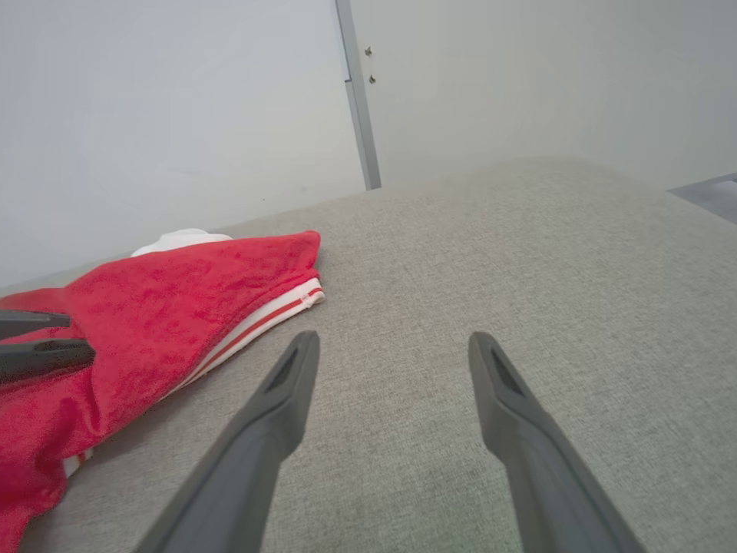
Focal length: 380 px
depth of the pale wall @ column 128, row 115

Somewhere near 50.2cm.

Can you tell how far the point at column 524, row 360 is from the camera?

Estimated at 19.3cm.

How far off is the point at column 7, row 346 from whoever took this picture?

About 17.3cm from the camera.

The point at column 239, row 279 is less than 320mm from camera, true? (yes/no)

Yes.

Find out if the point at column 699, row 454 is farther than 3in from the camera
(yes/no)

Yes.

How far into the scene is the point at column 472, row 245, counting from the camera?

It's about 28.7cm away.

